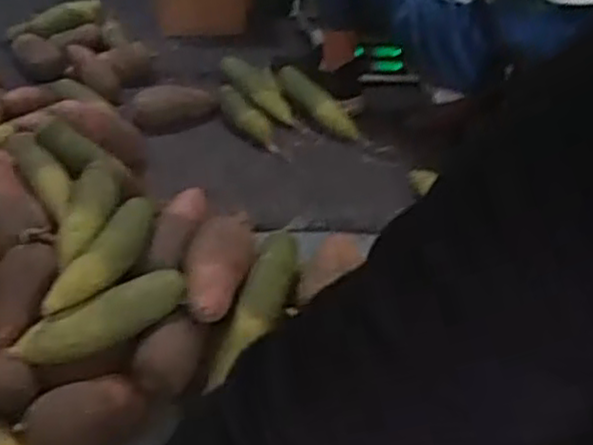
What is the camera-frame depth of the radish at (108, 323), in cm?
83.1
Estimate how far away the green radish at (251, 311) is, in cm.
88.3
